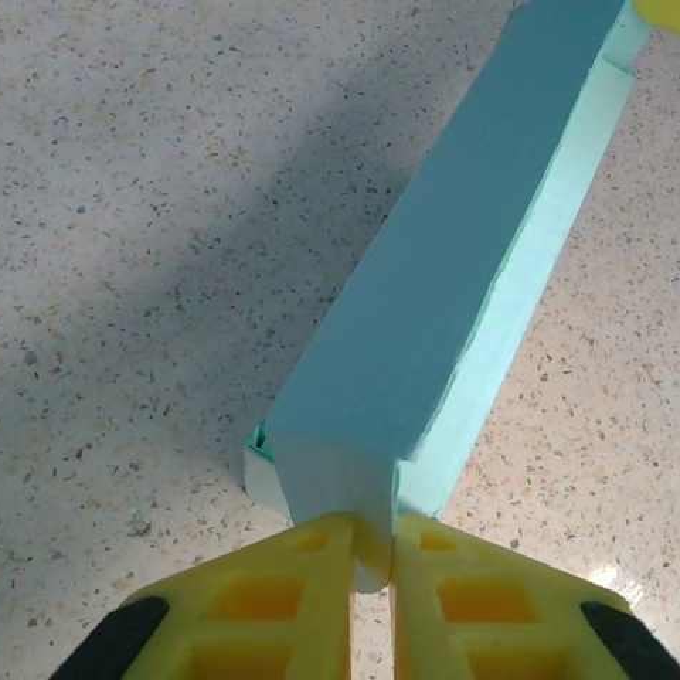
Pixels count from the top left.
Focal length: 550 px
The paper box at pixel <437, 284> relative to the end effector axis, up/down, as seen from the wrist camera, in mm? Jog 37 mm up.
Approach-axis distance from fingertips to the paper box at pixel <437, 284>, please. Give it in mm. The paper box at pixel <437, 284>: 25 mm.
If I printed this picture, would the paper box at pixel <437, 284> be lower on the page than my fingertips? No.
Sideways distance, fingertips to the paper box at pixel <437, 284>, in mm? Around 11 mm to the right.
